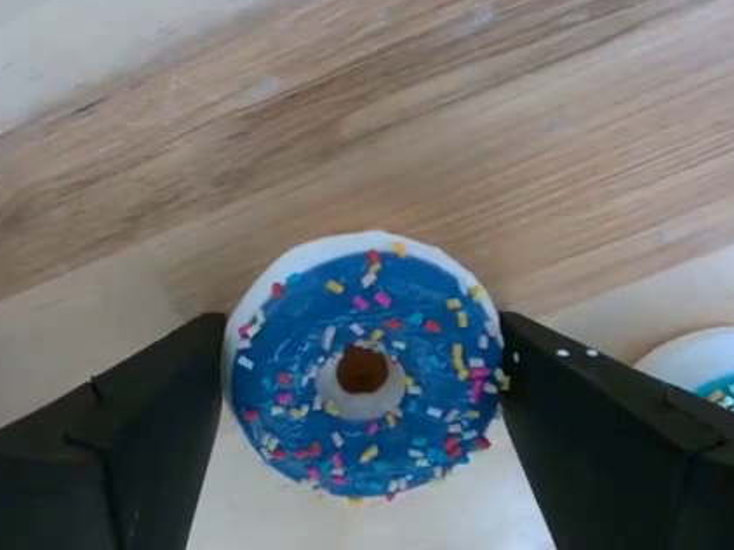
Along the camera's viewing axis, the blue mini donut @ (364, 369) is four inches out.
